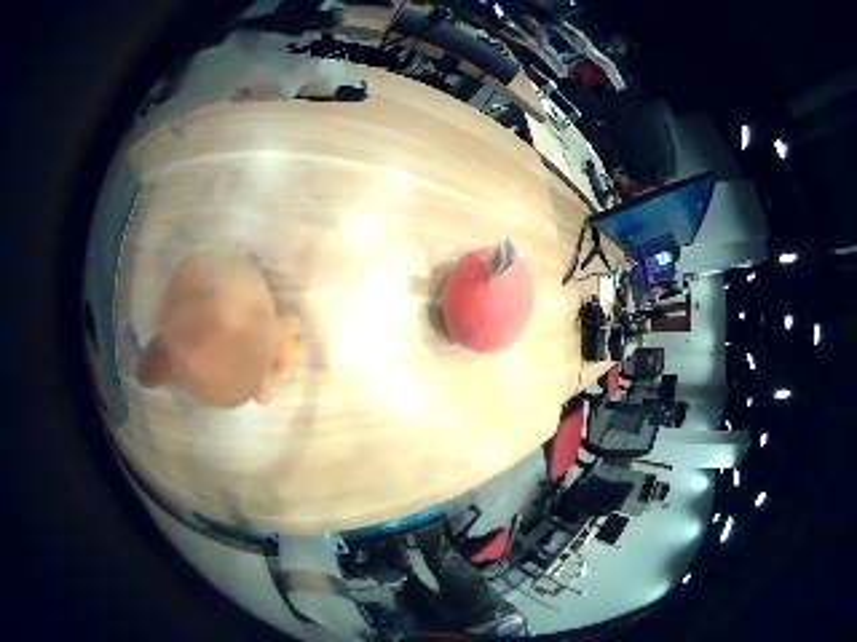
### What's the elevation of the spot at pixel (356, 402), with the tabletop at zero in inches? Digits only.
0.0

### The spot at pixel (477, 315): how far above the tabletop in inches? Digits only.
2.9

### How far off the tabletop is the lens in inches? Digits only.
8.8

